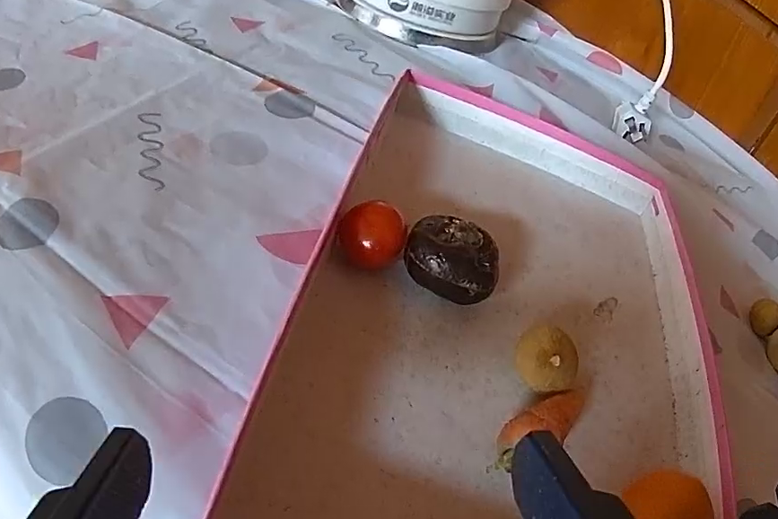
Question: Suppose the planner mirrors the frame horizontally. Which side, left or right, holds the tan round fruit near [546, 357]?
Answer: left

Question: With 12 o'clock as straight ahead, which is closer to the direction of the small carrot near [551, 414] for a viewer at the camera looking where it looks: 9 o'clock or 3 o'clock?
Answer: 3 o'clock

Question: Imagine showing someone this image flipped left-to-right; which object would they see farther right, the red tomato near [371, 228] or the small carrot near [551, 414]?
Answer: the red tomato

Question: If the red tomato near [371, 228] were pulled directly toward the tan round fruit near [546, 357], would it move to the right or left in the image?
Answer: right

